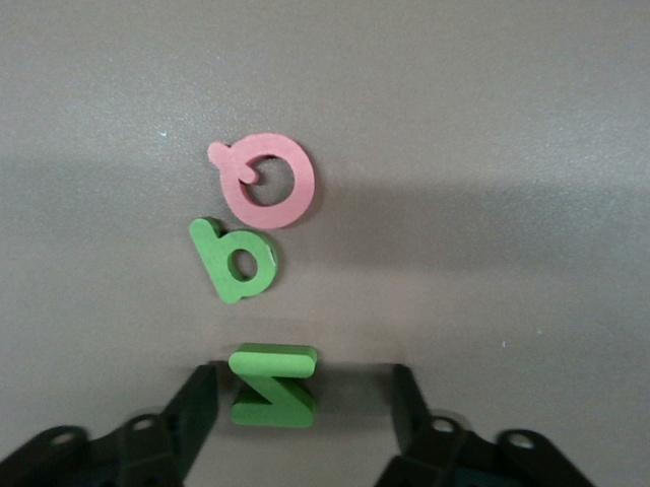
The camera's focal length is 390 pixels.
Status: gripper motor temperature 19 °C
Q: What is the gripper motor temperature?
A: The gripper motor temperature is 19 °C.
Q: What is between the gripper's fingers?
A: A green Z-shaped letter
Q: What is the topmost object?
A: It is a pink letter that looks like a Q.
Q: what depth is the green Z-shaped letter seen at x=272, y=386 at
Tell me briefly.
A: The camera is 15 centimeters from the green Z-shaped letter seen at x=272, y=386.
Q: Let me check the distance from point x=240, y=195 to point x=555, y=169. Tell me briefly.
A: About 11 centimeters apart.
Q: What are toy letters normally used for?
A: Learning the alphabet and spelling
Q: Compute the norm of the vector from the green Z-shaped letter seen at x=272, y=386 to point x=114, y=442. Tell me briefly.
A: I get 5 centimeters.
